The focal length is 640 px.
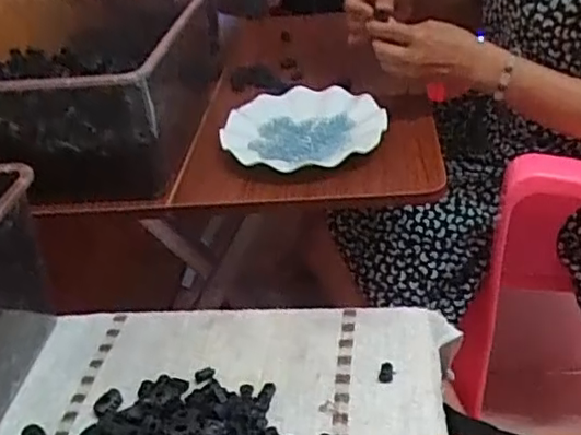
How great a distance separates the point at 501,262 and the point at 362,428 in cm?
40.0

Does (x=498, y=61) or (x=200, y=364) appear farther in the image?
(x=498, y=61)

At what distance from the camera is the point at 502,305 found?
3.461 feet

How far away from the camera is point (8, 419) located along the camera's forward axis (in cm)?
49.3

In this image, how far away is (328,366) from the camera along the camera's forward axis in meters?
0.493

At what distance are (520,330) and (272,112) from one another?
2.001 ft

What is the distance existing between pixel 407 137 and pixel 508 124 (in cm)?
20.2

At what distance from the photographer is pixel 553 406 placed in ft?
3.746

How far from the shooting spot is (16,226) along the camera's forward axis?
51.1cm

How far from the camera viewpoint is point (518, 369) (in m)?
1.125

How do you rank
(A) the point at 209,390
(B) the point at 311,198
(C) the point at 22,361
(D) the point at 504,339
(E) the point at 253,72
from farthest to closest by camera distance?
(D) the point at 504,339 → (E) the point at 253,72 → (B) the point at 311,198 → (C) the point at 22,361 → (A) the point at 209,390

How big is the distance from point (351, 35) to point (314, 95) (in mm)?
99

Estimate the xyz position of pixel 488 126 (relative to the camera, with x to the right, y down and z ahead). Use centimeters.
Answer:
(26.6, -12.3, 85.0)

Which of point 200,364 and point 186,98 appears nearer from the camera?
point 200,364

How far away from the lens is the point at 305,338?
51.8 cm

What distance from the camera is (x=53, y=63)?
0.848 metres

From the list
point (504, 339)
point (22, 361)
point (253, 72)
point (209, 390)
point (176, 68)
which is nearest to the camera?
point (209, 390)

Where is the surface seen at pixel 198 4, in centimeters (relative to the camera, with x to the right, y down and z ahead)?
(-11.2, -26.0, 79.1)

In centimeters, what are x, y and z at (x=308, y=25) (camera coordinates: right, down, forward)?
(3.0, -32.6, 108.9)

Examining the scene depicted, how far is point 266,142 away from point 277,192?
0.089 meters

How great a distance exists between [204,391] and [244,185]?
0.839 feet

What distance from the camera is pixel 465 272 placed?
808mm

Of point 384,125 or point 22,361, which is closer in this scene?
point 22,361
